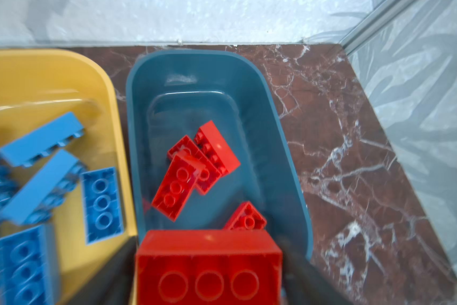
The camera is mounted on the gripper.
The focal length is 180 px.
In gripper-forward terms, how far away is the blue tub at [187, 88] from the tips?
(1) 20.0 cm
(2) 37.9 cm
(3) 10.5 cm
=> 1
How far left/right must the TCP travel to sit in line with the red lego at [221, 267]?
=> right 0.6 cm
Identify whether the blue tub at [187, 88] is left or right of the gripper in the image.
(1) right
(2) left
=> 2
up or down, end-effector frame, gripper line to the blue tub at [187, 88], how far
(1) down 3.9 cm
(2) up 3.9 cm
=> 2
